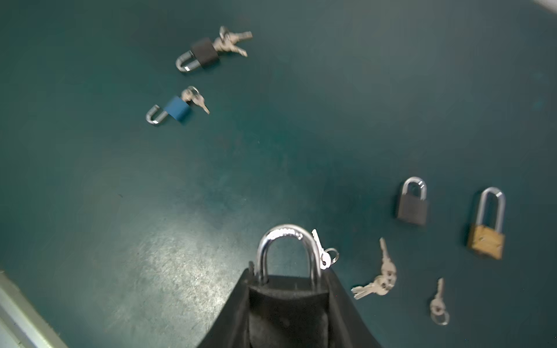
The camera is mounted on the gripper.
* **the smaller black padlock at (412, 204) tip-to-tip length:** 5.2 cm
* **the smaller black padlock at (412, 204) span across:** 3.1 cm
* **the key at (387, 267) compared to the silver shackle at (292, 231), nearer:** the silver shackle
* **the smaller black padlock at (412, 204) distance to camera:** 22.4 cm
